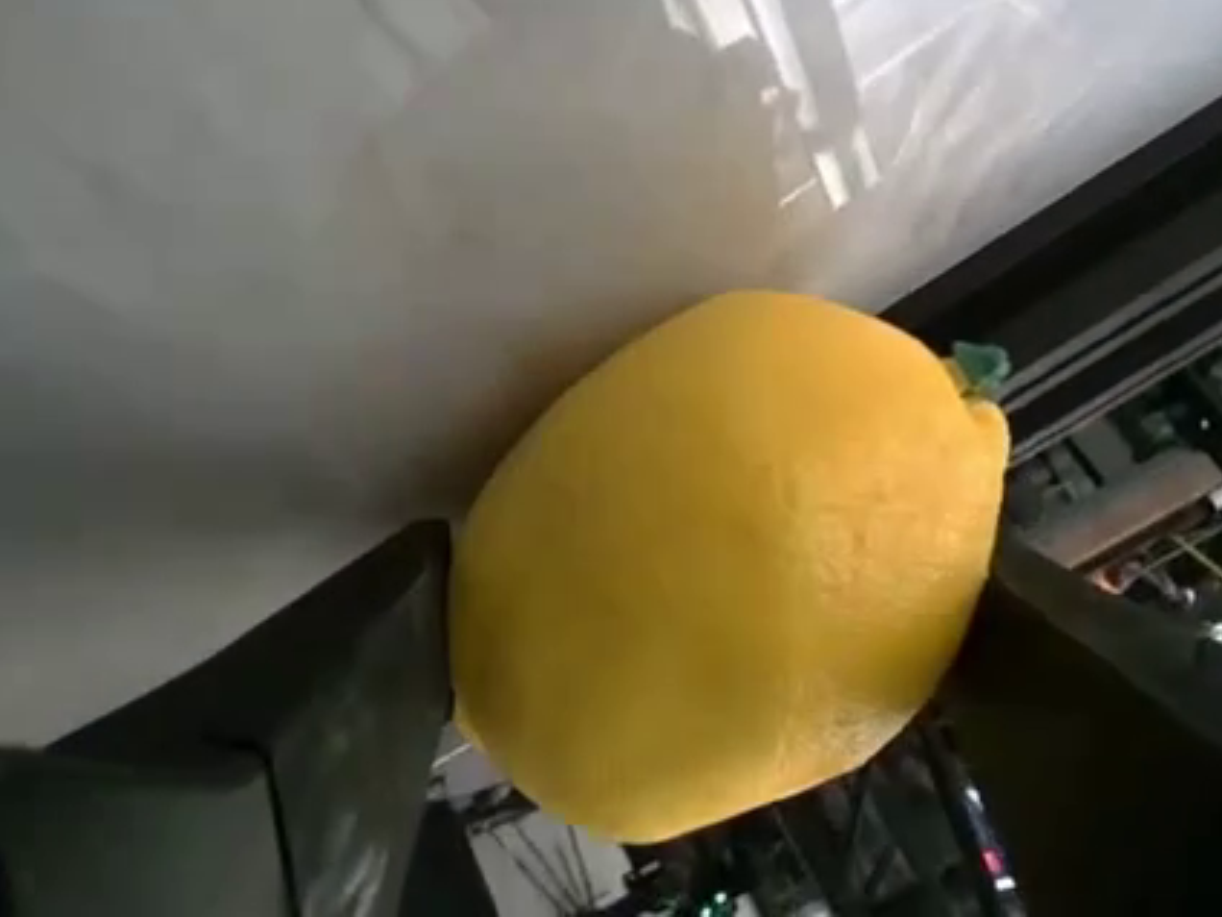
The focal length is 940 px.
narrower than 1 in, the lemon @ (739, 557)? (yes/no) No.
